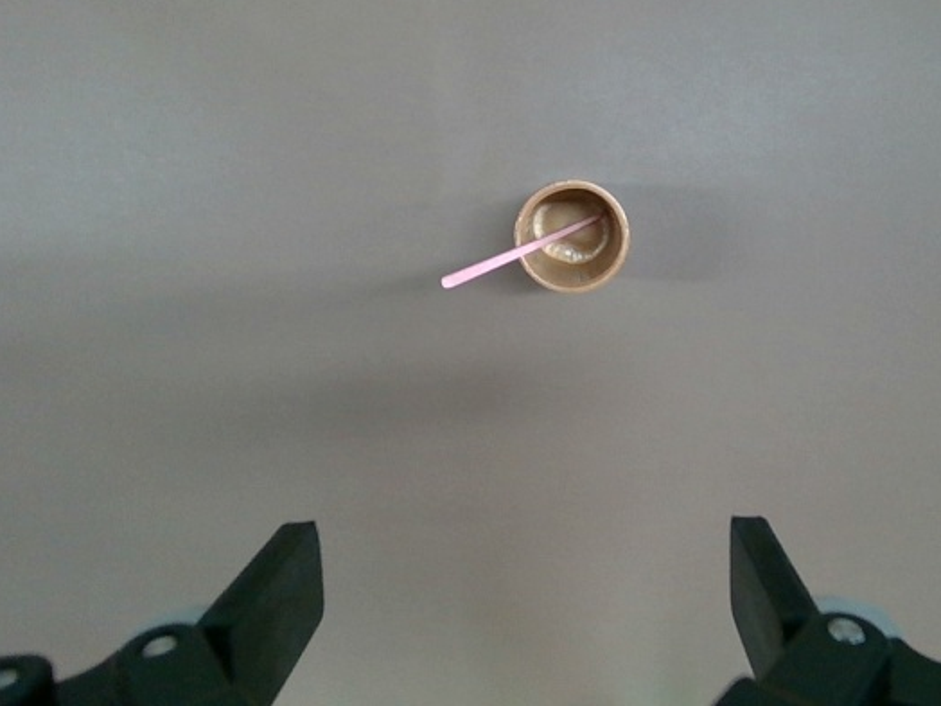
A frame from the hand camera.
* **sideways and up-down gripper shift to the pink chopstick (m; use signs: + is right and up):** (-0.026, +0.037)
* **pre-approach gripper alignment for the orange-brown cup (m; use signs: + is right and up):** (+0.019, +0.023)
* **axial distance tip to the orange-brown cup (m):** 0.413
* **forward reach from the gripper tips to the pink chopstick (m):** 0.331
